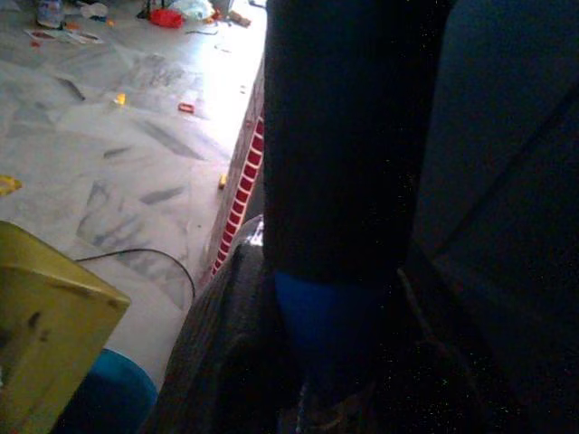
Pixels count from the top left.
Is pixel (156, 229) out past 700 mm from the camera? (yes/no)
yes
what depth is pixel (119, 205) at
1174 mm
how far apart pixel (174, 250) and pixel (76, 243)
259 mm
